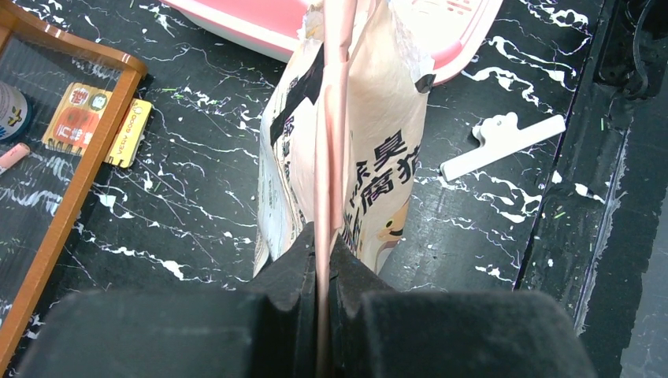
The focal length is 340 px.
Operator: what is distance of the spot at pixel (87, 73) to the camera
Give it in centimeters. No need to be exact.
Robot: 40 cm
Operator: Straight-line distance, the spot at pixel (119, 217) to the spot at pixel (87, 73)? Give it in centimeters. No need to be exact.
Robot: 18 cm
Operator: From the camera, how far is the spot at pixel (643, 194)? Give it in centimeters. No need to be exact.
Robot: 37 cm
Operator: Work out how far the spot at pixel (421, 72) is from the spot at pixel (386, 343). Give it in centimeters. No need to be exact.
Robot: 16 cm
